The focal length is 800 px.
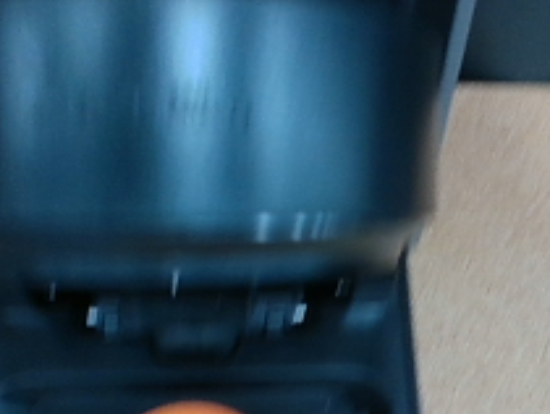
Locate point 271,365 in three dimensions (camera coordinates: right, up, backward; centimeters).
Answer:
(-0.1, -4.2, -21.3)

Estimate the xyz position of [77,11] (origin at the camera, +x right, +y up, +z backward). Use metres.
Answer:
(-0.027, 0.027, -0.112)

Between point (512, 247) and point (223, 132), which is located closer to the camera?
point (223, 132)

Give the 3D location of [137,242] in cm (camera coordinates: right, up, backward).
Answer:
(-2.0, -0.5, -11.8)

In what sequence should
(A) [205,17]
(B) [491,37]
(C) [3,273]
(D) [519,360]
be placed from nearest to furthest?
(A) [205,17], (C) [3,273], (D) [519,360], (B) [491,37]

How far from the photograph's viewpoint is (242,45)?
0.114 metres

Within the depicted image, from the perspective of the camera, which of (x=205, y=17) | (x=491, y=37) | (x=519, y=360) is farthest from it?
(x=491, y=37)

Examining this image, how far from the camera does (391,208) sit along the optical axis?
13.1 centimetres

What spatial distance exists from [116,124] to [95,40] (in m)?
0.012

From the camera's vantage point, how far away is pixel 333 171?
4.84 inches

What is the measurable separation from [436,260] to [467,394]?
0.088m

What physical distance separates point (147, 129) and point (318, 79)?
26mm

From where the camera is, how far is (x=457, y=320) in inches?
19.81

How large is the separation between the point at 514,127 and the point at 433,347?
6.99 inches

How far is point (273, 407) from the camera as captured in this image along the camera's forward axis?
0.215 metres

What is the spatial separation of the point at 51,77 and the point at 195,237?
3.0 cm

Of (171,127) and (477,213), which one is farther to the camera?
(477,213)

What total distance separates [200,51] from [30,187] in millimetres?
31

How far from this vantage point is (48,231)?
11.7cm

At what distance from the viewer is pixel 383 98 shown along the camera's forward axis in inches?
5.05

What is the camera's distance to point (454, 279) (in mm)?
516

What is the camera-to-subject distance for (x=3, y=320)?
216 millimetres
